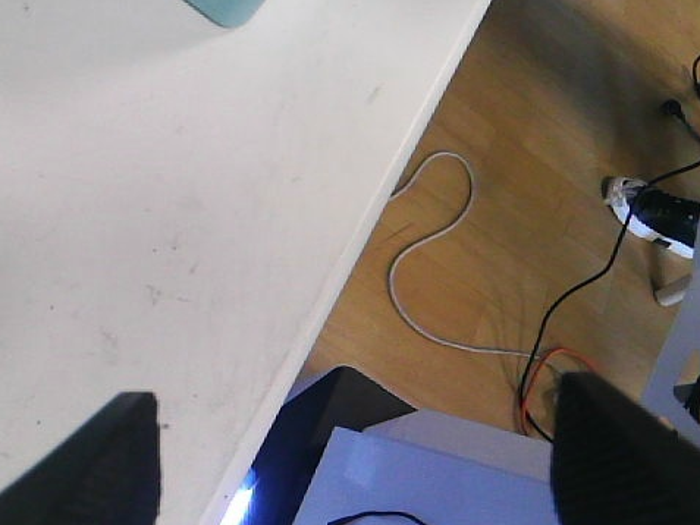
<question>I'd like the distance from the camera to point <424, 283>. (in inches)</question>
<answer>I'd estimate 47.3 in.</answer>
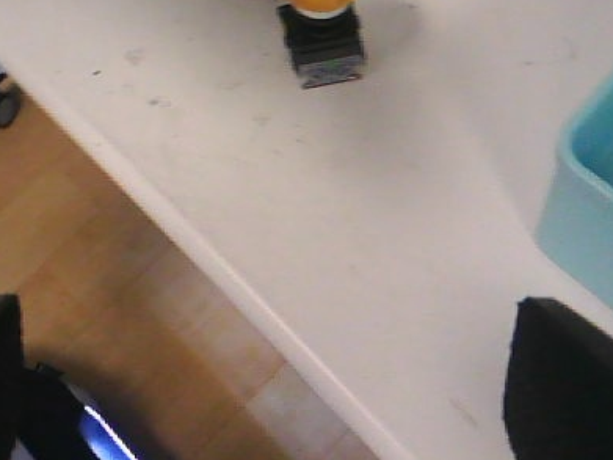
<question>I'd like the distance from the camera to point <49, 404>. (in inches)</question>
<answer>I'd estimate 37.2 in.</answer>
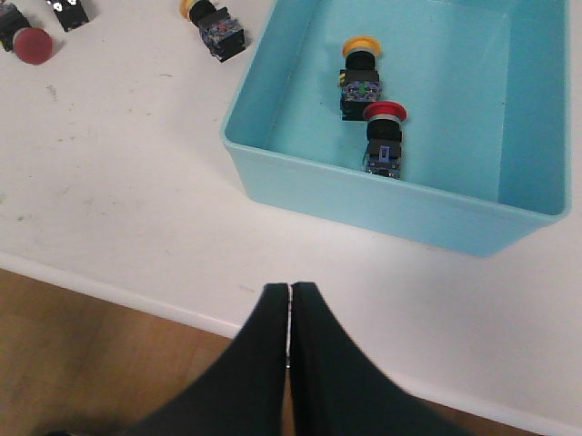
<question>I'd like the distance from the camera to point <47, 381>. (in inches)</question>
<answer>I'd estimate 38.9 in.</answer>
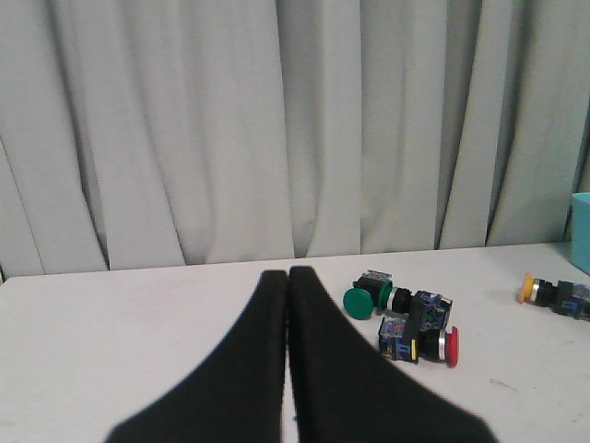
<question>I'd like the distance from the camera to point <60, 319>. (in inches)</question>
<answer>I'd estimate 22.6 in.</answer>
